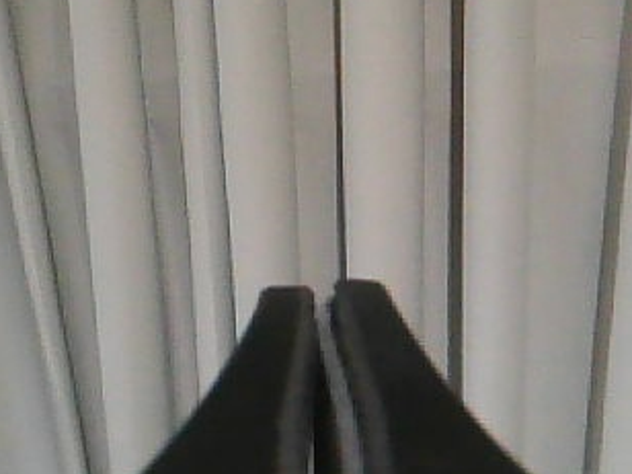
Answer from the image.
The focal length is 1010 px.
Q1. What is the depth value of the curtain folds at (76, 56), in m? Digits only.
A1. 0.866

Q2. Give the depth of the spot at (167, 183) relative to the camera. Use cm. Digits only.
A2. 96.1

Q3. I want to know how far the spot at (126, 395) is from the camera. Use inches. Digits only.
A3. 40.0

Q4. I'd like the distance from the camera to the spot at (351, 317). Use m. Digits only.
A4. 0.107

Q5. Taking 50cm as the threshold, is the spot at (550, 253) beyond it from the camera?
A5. Yes

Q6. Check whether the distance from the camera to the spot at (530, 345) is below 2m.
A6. Yes

